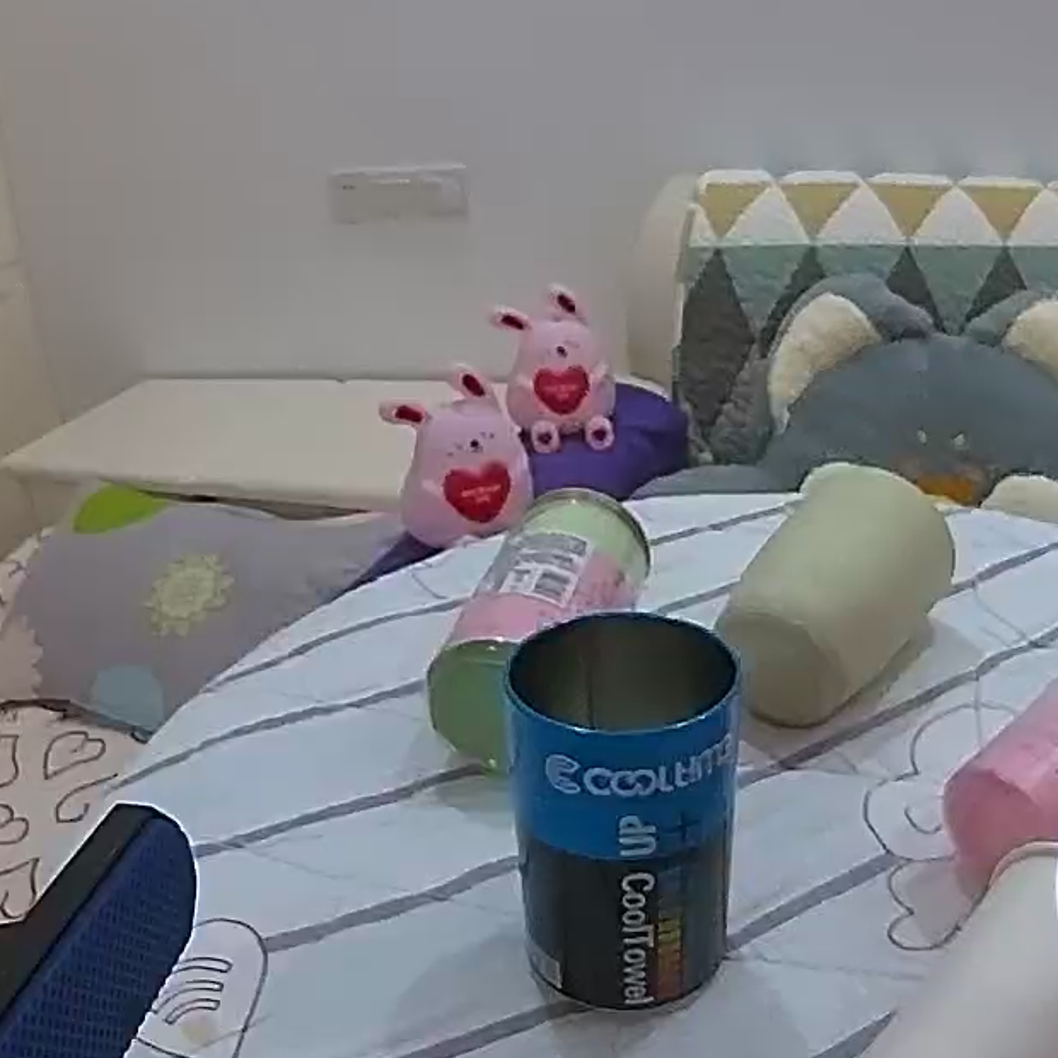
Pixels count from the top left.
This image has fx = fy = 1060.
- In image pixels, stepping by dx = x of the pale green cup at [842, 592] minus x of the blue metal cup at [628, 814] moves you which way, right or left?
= right
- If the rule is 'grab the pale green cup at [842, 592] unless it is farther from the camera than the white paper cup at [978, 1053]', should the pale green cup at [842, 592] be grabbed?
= no
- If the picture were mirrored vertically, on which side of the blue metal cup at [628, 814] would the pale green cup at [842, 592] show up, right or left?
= right
